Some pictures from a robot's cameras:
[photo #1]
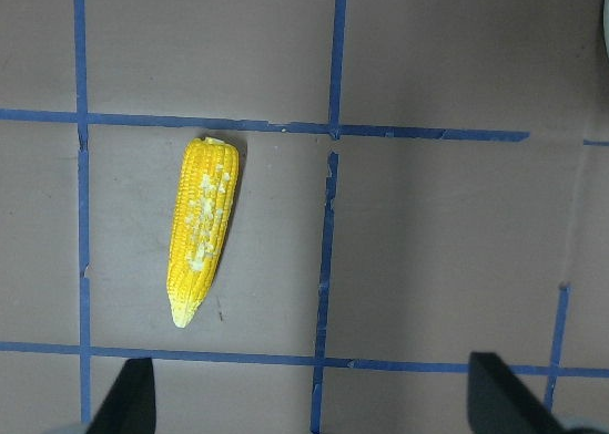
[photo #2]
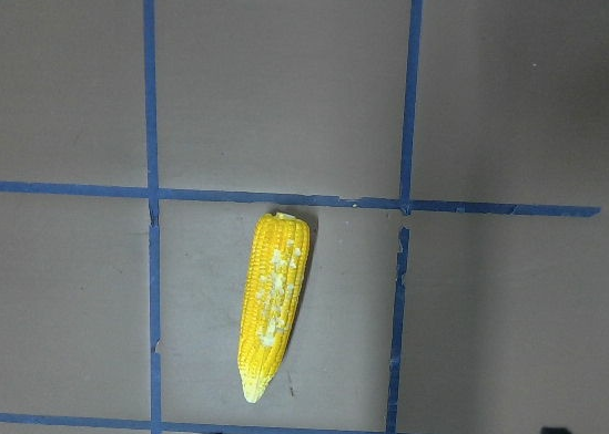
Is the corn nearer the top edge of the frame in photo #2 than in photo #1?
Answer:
no
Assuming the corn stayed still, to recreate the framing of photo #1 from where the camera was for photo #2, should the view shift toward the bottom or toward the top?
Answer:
toward the bottom
